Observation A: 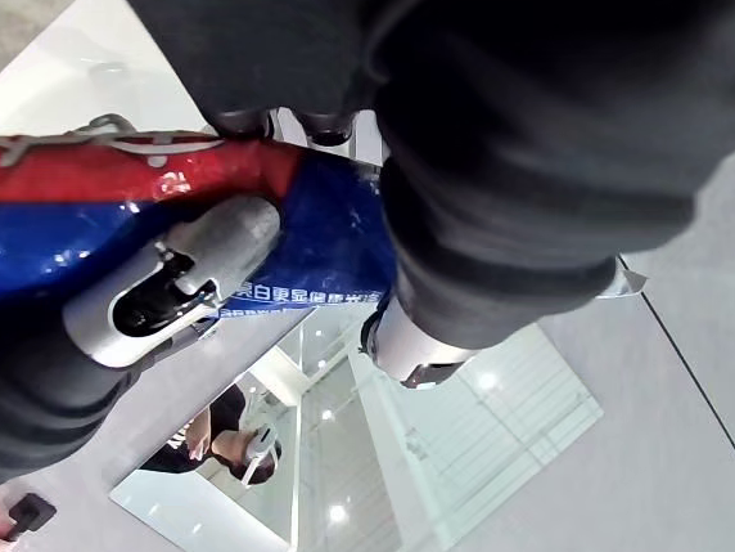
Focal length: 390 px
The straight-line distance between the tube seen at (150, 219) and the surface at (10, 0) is 17.5 cm.
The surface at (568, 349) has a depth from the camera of 69.6 cm.
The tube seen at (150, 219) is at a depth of 9.4 cm.
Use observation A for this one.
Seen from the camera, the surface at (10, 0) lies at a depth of 17.5 cm.
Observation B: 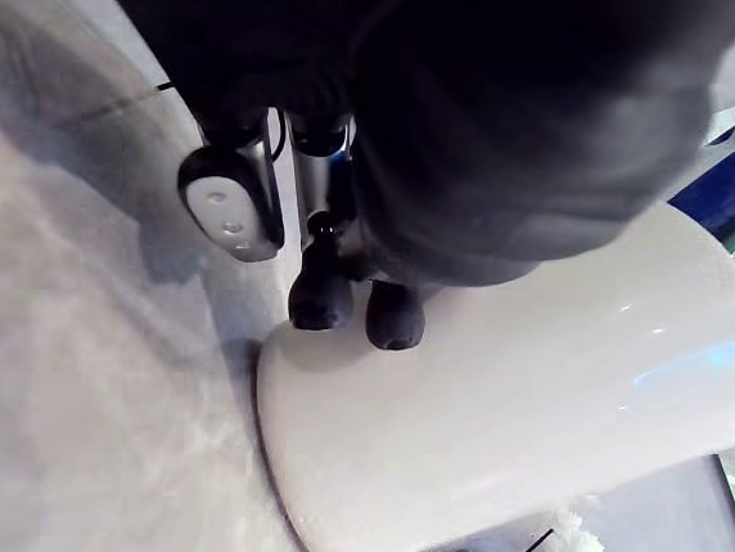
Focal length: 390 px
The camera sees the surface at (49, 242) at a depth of 6.3 cm.
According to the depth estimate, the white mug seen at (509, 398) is 9.6 cm from the camera.
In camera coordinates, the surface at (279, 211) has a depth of 10.7 cm.
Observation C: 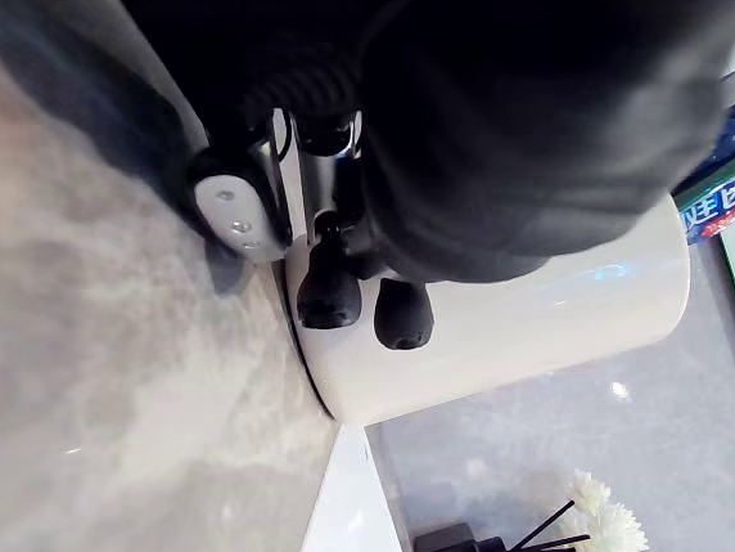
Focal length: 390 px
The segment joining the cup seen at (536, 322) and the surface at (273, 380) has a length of 10.1 cm.
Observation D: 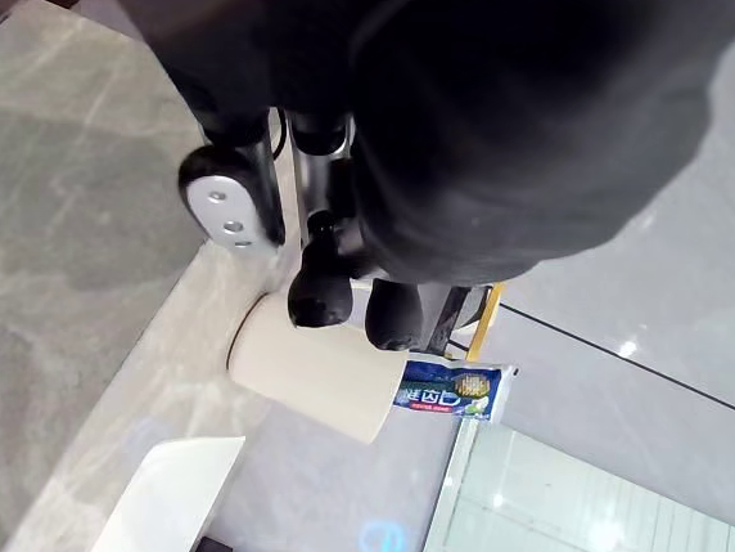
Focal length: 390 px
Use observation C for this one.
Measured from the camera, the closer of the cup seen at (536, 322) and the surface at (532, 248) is the surface at (532, 248).
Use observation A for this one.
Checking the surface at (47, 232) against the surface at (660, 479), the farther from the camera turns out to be the surface at (660, 479).
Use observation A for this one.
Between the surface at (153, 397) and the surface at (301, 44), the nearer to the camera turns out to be the surface at (301, 44).
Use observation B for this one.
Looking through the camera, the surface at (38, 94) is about 7.2 cm away.
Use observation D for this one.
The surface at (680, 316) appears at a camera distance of 68.2 cm.
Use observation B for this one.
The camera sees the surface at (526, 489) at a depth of 9.9 cm.
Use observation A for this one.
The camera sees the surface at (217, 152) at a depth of 9.9 cm.
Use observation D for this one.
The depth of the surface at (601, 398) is 64.5 cm.
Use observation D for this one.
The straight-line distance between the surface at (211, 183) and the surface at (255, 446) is 55.2 cm.
